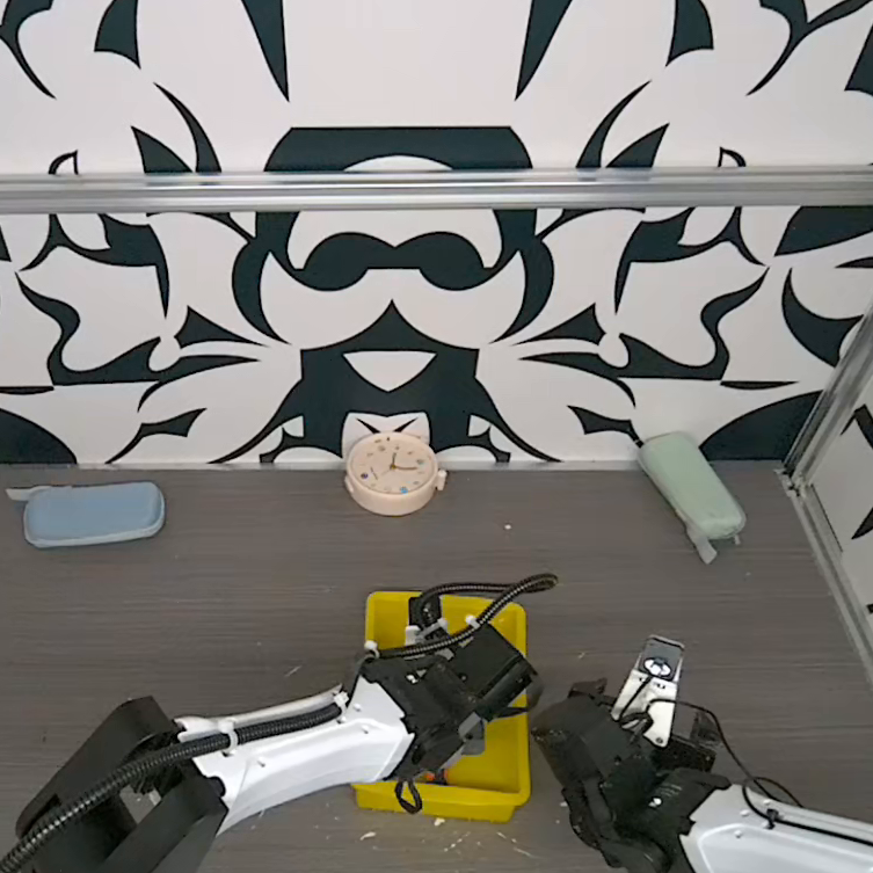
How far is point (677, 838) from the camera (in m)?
0.617
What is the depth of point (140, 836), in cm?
47.8
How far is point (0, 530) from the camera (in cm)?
118.2
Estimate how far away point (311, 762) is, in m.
0.555
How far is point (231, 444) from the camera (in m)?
1.261
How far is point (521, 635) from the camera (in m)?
0.975
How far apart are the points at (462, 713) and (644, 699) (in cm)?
17.3
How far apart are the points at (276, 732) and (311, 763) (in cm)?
3.9
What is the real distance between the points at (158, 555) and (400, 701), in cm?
59.1
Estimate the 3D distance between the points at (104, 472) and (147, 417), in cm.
11.6
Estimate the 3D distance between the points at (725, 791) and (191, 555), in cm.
72.2
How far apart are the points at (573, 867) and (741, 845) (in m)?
0.329
